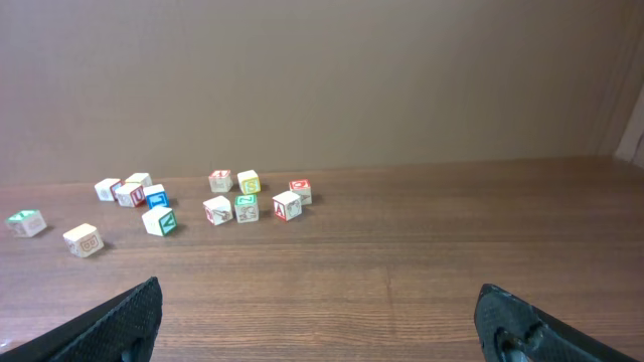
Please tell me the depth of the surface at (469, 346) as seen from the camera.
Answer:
~27.8 cm.
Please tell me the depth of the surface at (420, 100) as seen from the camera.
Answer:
~57.2 cm.
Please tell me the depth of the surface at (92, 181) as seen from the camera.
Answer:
~65.0 cm.
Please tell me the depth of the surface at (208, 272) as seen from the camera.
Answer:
~38.6 cm.
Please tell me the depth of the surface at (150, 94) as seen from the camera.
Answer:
~57.2 cm.
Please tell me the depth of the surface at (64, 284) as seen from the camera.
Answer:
~38.2 cm.
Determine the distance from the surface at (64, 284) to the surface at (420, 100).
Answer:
~57.8 cm.
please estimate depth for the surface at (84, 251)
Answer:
~42.7 cm.
